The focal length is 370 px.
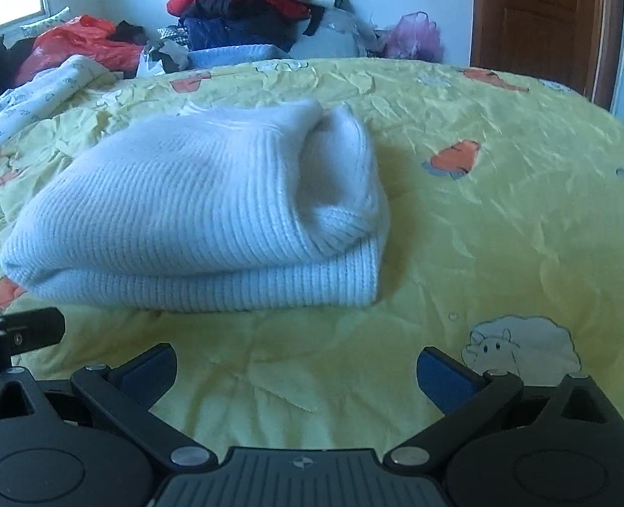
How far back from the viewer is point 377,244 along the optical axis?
0.639 feet

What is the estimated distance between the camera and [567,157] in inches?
13.46

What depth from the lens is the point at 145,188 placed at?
194 mm

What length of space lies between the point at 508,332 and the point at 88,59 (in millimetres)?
924

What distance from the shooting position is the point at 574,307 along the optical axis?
0.627ft

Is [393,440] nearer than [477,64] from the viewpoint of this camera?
Yes

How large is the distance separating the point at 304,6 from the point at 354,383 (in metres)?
1.942

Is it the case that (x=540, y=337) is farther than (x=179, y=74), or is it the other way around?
(x=179, y=74)

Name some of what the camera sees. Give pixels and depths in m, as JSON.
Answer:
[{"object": "garment", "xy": [206, 225], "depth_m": 0.170}]

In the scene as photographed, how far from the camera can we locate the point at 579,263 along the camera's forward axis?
0.717 feet

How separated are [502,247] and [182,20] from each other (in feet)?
6.232

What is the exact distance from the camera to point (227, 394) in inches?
6.49

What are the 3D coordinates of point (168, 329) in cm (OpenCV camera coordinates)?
(-8.0, 4.2, 19.4)

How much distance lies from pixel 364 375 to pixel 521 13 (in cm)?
243.9

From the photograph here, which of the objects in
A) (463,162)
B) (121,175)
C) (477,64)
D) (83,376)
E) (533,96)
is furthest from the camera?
(477,64)

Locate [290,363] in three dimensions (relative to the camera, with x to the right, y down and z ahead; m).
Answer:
(-0.010, 0.054, 0.179)

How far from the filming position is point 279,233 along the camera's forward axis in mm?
166

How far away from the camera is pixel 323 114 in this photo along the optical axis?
334 mm
